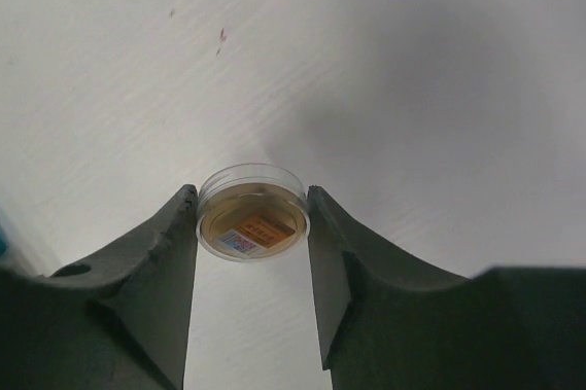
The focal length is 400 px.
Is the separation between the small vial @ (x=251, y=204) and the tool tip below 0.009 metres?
No.
